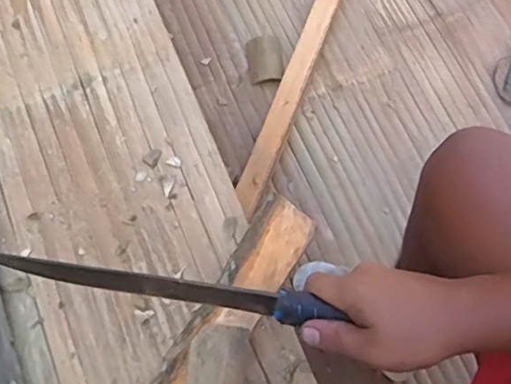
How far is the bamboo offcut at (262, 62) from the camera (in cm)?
114.0
